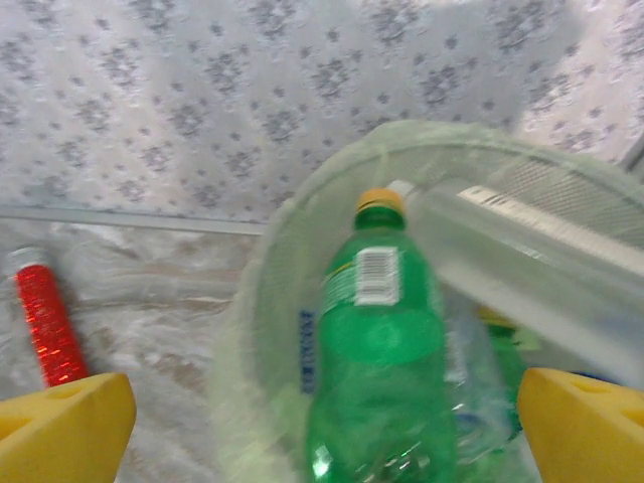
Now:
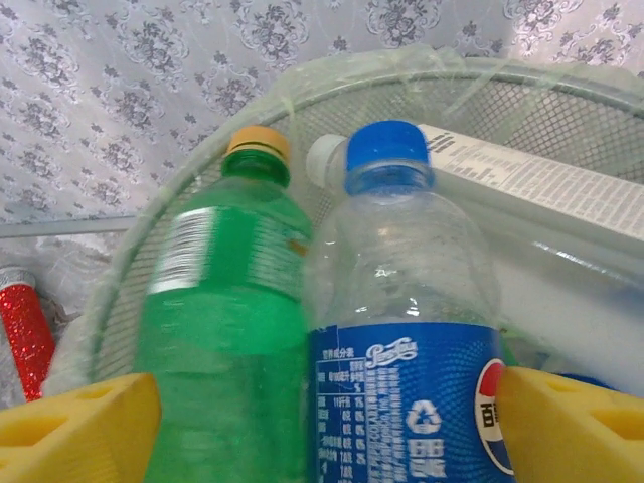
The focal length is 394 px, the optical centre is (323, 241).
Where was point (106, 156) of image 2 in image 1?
[143, 157]
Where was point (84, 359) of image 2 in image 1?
[247, 322]
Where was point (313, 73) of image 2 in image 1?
[396, 130]
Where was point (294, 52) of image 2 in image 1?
[343, 98]
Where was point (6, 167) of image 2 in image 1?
[40, 152]
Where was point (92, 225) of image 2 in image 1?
[108, 218]
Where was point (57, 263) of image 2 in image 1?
[73, 249]
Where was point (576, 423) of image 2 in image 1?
on the gripper
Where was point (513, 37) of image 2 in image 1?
[520, 117]
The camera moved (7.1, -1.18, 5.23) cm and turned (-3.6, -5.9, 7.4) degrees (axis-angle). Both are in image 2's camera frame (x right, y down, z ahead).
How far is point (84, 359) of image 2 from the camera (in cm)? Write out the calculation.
In image 1: (247, 322)
Lens distortion: small
Corrected for the turn = (247, 322) rotated by (3.6, 5.9, -7.4) degrees = (298, 302)
Parallax in x = 298 - 84 = 214 px
Pixels from centre = 298 - 323 = -25 px
Depth = (focal length · move right - pixels from centre · move ahead) / parallax = (394 · 7.1 - (-25) · 5.23) / 214 = (2797.4 - (-130.75)) / 214 = 2928.15 / 214 = 13.7 cm
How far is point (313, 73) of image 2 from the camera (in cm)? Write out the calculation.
In image 1: (396, 130)
Lens distortion: small
Corrected for the turn = (396, 130) rotated by (3.6, 5.9, -7.4) degrees = (423, 88)
Parallax in x = 423 - 313 = 110 px
Pixels from centre = 423 - 323 = 100 px
Depth = (focal length · move right - pixels from centre · move ahead) / parallax = (394 · 7.1 - 100 · 5.23) / 110 = (2797.4 - 523) / 110 = 2274.4 / 110 = 20.7 cm
